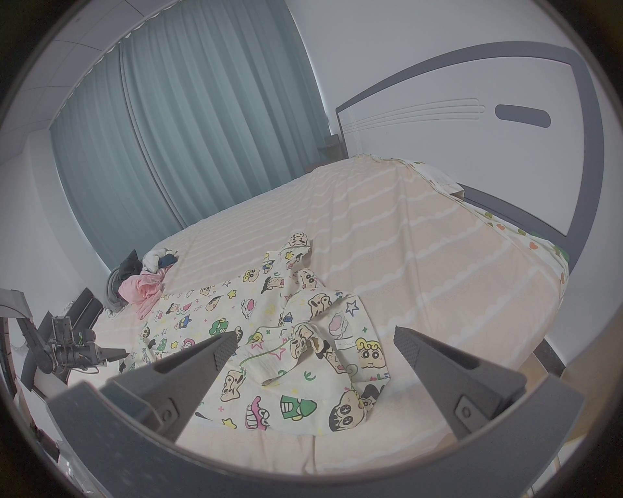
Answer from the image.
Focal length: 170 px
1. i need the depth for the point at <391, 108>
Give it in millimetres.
568
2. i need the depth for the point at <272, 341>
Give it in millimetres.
239
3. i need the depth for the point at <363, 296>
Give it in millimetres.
265
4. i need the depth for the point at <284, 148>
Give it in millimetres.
1450
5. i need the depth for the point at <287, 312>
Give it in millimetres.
275
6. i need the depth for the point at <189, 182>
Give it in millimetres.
1326
